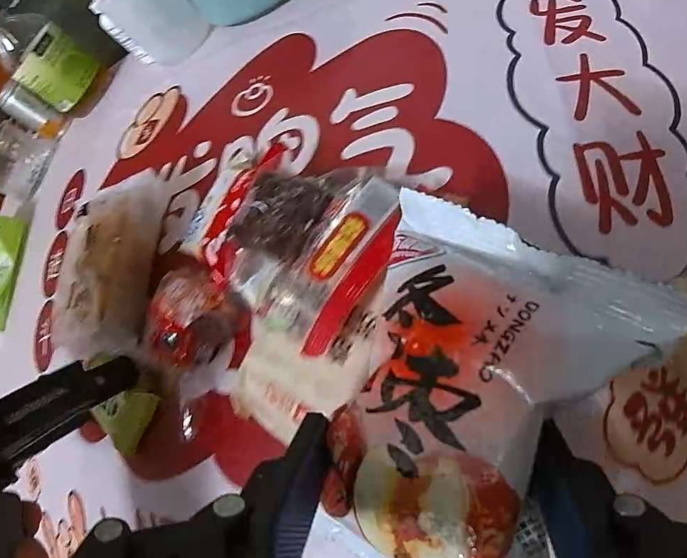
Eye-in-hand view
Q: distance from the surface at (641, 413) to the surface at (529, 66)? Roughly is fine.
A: Approx. 181 millimeters.
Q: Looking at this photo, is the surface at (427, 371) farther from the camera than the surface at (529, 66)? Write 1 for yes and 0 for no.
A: 0
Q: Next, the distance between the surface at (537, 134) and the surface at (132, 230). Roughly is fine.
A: Approx. 233 millimeters.
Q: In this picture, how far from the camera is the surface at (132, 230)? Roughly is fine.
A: Approx. 245 millimeters.
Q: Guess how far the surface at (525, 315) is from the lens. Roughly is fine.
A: Approx. 93 millimeters.
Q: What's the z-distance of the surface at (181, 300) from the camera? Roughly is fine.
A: Approx. 209 millimeters.
